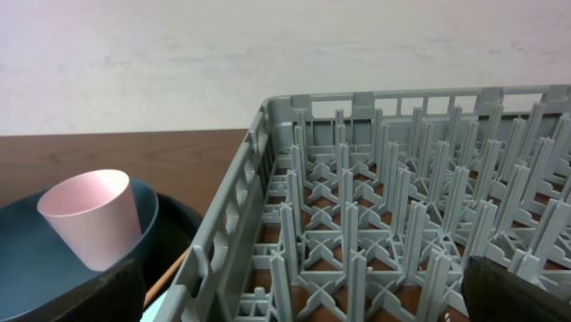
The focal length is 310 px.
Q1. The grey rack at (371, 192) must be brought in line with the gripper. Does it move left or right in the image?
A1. left

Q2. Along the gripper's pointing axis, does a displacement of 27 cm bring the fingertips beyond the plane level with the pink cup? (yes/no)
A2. yes

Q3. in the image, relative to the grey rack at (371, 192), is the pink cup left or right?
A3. left

